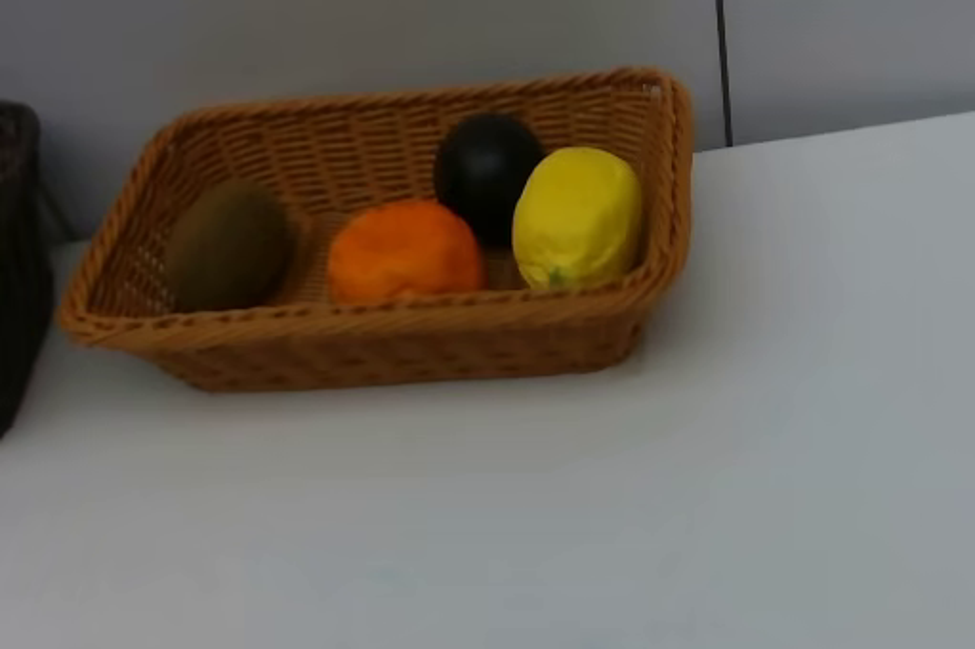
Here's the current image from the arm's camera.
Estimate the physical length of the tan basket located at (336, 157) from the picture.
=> I'd put the tan basket located at (336, 157) at 11.4 inches.
